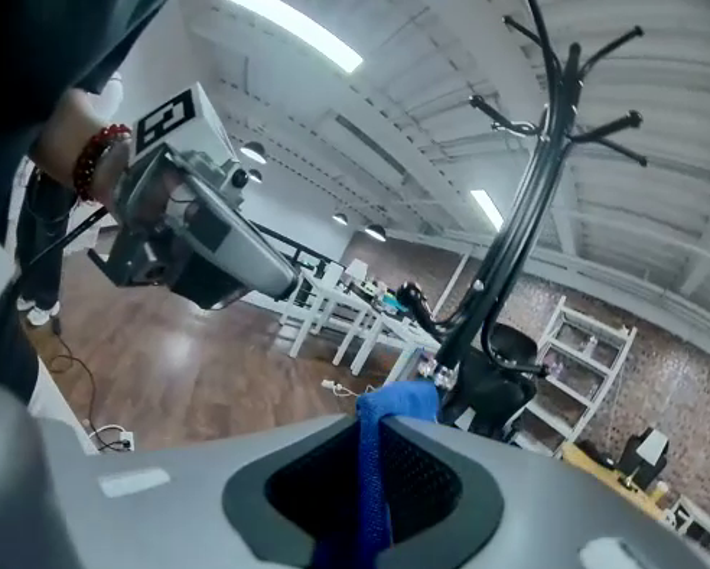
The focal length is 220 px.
is the pole at pixel column 515, row 254 more distant from the lens than the surface at column 500, row 205
(Y/N)
=> N
Give the depth of the surface at column 556, row 174 relative to the camera. Give it in m. Leave out the unit.
=> 0.2
Which has more distance from the camera: the surface at column 293, row 312 or the surface at column 260, row 334?
=> surface at column 293, row 312
Camera-to-surface at column 536, row 308 range (m)? Leave out the unit.
=> 2.7
